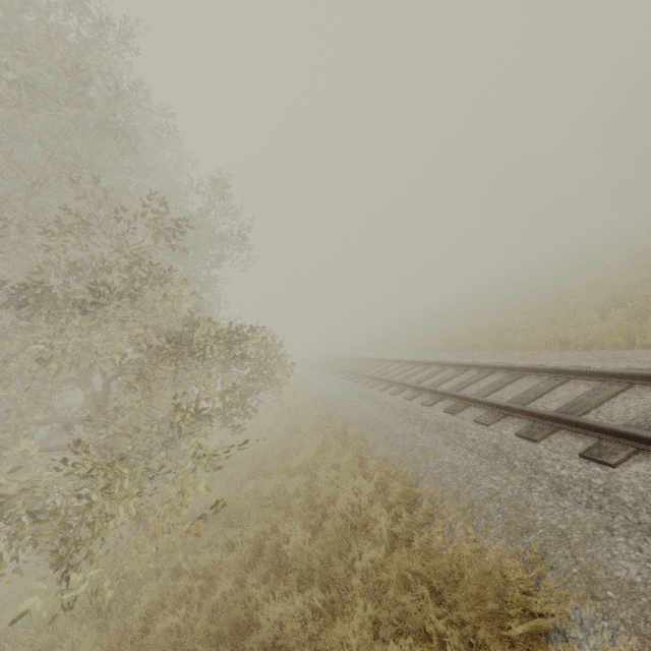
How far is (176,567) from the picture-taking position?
22.1 feet

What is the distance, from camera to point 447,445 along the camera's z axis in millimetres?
6168

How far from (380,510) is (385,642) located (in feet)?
6.30

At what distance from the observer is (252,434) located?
48.4 ft

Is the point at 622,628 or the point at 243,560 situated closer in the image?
the point at 622,628

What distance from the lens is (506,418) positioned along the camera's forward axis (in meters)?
5.88

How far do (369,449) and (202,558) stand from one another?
4.08m

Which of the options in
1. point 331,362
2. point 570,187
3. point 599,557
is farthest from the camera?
point 570,187

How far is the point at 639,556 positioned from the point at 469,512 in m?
1.76

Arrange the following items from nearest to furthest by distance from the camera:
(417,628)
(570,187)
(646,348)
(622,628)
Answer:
(622,628), (417,628), (646,348), (570,187)

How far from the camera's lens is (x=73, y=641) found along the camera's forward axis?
5.21 meters

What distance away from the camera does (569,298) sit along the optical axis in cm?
1398

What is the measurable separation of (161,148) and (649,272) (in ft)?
69.2

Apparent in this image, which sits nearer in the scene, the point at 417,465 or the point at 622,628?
the point at 622,628

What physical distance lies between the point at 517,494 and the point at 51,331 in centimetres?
777

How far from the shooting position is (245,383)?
9.98 metres

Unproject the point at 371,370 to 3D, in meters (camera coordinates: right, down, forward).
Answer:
(2.22, 2.18, 15.64)

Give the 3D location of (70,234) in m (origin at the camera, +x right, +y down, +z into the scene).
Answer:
(-4.52, -1.62, 5.78)

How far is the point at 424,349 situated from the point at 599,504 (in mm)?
13275

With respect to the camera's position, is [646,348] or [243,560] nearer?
[243,560]

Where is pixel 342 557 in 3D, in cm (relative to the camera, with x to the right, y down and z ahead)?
(24, 338, 473)

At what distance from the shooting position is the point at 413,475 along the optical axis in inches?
230

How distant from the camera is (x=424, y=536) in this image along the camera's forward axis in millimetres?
4613
